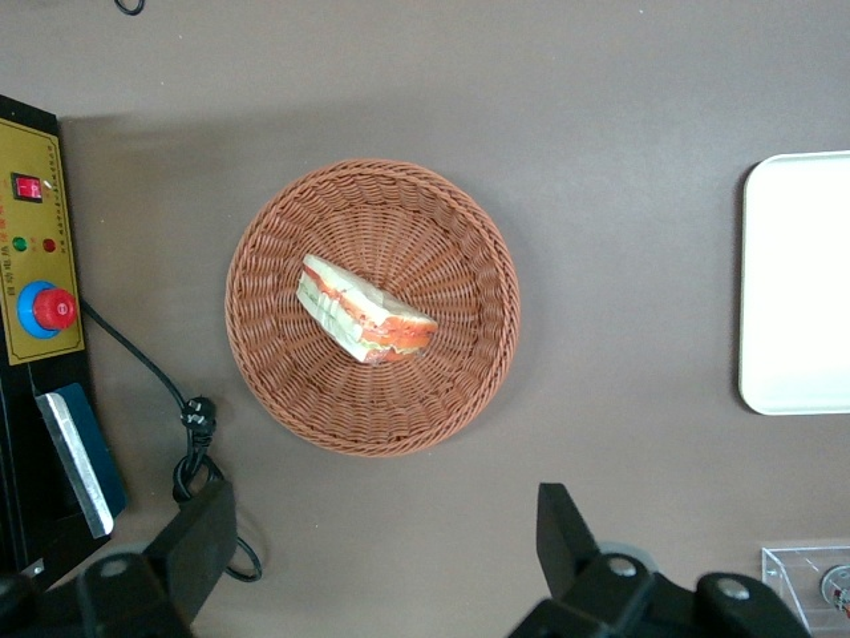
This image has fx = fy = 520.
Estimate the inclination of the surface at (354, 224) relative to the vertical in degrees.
88 deg
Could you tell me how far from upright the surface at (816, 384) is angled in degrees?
90 deg
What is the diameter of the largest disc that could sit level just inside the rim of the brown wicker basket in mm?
274 mm
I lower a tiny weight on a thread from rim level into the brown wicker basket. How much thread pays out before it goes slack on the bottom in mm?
44 mm
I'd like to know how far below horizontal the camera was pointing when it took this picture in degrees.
82 deg
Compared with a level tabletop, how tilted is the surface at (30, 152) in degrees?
87 deg
